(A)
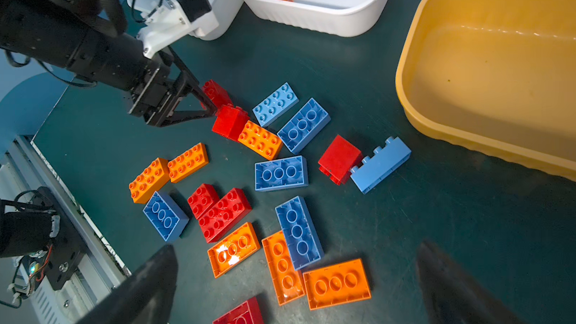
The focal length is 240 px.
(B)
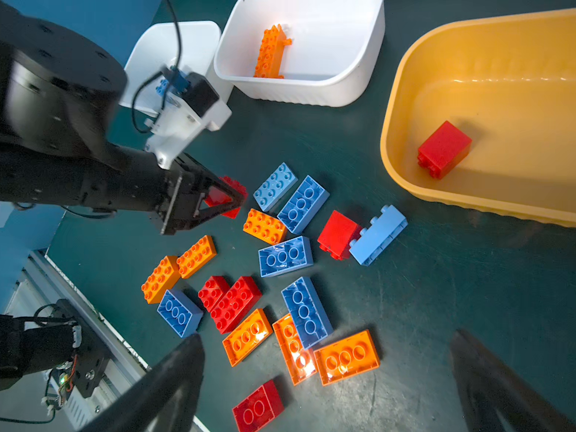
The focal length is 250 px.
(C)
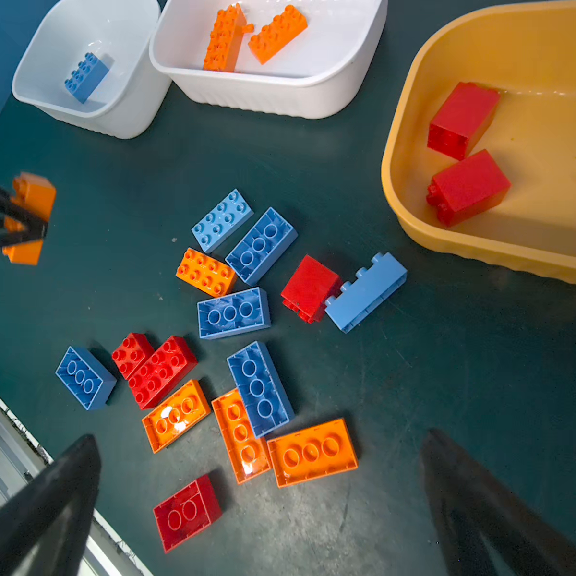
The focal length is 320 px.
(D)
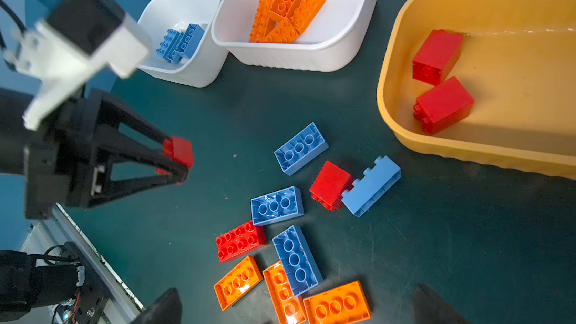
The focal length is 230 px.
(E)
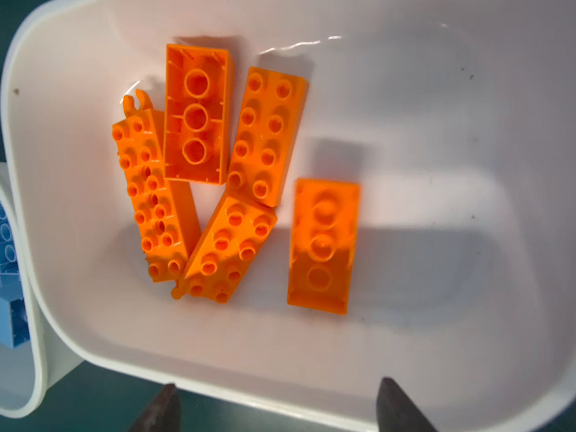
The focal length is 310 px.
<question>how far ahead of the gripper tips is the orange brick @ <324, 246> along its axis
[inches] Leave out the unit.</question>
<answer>2.6</answer>
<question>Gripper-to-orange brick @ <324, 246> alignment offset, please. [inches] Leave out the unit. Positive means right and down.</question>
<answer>1.0, -0.7</answer>
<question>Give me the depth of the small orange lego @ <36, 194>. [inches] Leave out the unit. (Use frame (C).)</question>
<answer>10.0</answer>
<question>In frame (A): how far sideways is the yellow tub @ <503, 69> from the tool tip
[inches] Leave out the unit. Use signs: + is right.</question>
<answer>9.4</answer>
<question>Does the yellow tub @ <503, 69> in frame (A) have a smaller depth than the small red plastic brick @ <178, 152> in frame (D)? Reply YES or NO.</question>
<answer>NO</answer>
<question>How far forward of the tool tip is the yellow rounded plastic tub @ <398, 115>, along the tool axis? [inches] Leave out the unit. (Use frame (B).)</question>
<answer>8.4</answer>
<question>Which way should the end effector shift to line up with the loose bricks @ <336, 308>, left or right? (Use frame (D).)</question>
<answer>right</answer>
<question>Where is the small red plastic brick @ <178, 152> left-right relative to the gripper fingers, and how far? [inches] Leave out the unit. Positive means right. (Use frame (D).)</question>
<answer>-4.1</answer>
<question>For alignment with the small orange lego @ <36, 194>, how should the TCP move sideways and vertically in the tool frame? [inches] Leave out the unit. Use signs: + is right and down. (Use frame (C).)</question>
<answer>-6.7, -1.1</answer>
